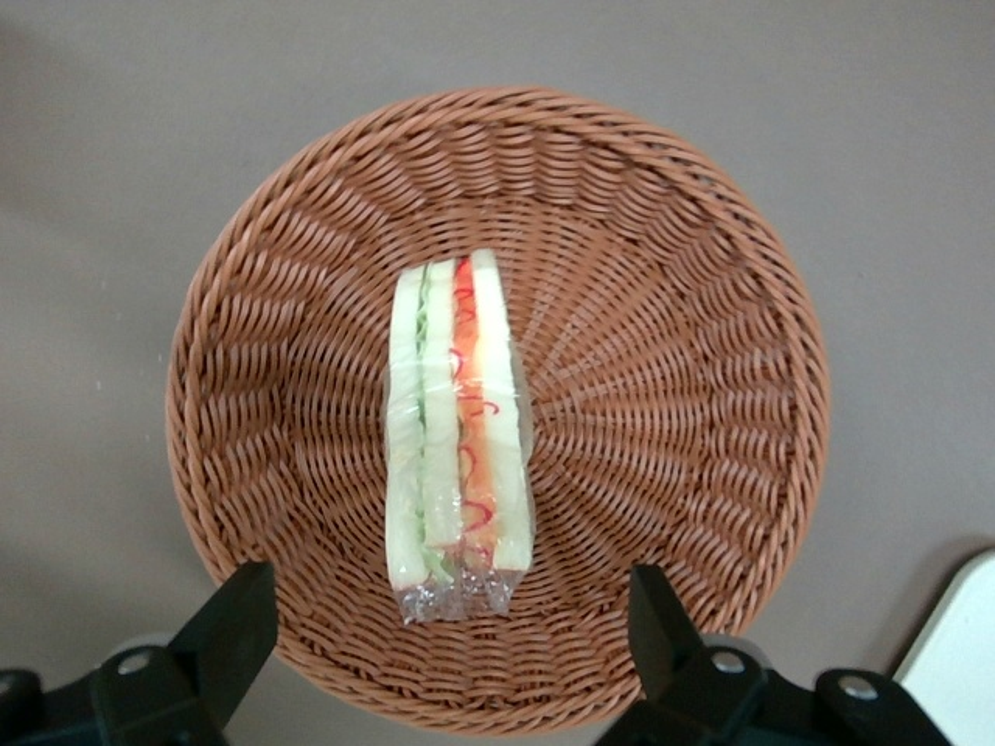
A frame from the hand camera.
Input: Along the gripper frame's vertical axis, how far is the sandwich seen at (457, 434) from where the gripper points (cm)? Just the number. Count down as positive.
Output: -2.3
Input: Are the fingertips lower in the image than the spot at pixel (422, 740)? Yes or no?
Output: no
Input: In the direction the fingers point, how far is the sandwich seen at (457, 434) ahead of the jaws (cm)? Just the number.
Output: 6.2
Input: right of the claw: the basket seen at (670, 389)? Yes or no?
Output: yes
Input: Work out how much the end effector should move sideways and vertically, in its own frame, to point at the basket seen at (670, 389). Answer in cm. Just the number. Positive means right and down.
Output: (9.8, -2.4)
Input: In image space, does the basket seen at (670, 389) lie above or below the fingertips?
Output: above
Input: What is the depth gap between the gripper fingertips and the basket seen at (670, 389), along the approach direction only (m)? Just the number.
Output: 0.145
